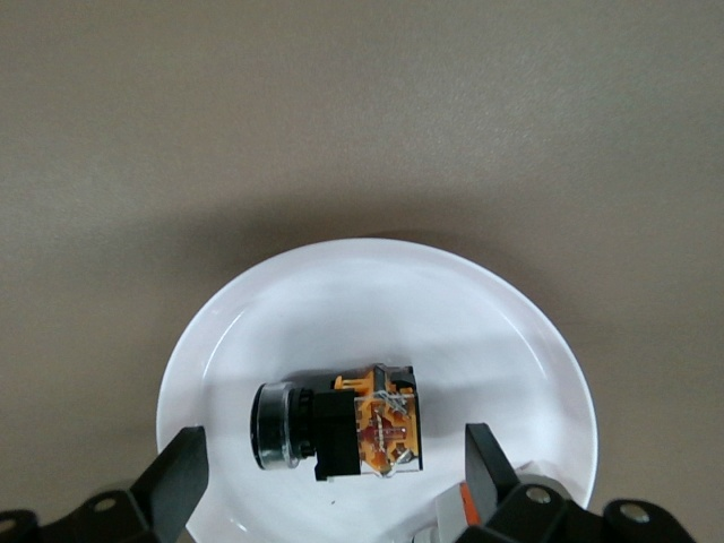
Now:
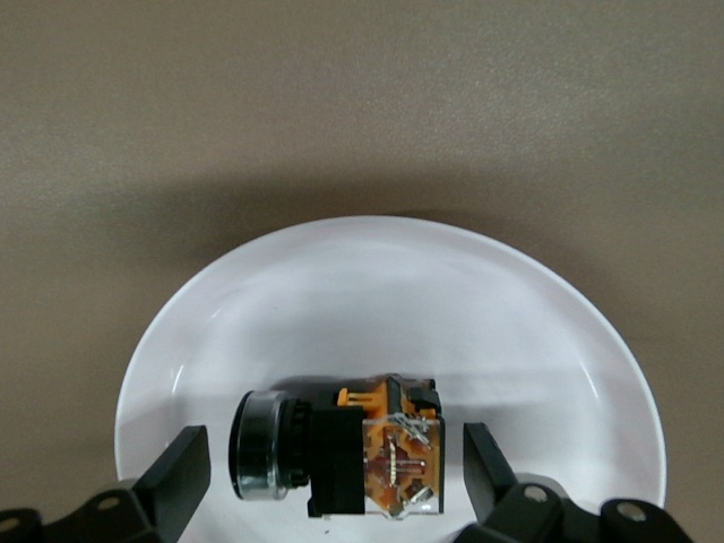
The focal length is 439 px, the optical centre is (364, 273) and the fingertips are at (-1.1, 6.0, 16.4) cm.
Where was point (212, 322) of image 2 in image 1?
[230, 331]
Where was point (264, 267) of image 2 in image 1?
[271, 284]
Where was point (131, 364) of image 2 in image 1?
[168, 368]
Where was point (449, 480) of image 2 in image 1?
[425, 442]
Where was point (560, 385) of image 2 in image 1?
[514, 366]
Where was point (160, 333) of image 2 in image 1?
[188, 343]
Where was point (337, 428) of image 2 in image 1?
[335, 407]
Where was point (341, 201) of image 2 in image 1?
[329, 228]
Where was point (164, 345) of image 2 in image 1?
[193, 352]
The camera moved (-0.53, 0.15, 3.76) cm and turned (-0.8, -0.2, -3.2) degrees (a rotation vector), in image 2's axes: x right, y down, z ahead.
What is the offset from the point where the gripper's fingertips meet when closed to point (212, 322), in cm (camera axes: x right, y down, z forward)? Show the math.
In image 1: (230, 331)
Lens distortion: small
Corrected for the turn = (230, 331) rotated by (0.8, 0.2, 3.2) degrees = (229, 317)
Disparity in x = 229 − 212 = 17 px
Pixels from centre = 229 − 364 = -135 px
Depth = (focal length × move right − pixels from centre × move ahead) ÷ disparity = (439 × (-0.53) − (-135) × 3.76) ÷ 17 = (-232.67 − (-507.6)) ÷ 17 = 274.93 ÷ 17 = 16.2 cm
Right of the camera = (x − centre x) × depth ÷ focal length = (212 − 364) × 16.2 ÷ 439 = -5.6 cm
Down from the camera = (y − centre y) × depth ÷ focal length = (322 − 273) × 16.2 ÷ 439 = 1.8 cm
Offset = (right, down, depth) − fingertips = (-5.6, 1.8, 16.2) − (-1.1, 6.0, 16.4) = (-4.5, -4.2, -0.2) cm
Would the fingertips close on that exact spot? no
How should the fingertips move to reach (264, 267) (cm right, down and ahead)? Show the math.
In image 1: (271, 284)
Lens distortion: small
Corrected for the turn = (271, 284) rotated by (0.8, 0.2, 3.2) degrees = (272, 273)
Disparity in x = 272 − 264 = 8 px, too small to triangulate
Depth by eye ≈ 14.5 cm
Right of the camera = (x − centre x) × depth ÷ focal length = (264 − 364) × 14.5 ÷ 439 = -3.3 cm
Down from the camera = (y − centre y) × depth ÷ focal length = (267 − 273) × 14.5 ÷ 439 = -0.2 cm
Offset = (right, down, depth) − fingertips = (-3.3, -0.2, 14.5) − (-1.1, 6.0, 16.4) = (-2.2, -6.2, -1.9) cm
Would the fingertips close on that exact spot? no
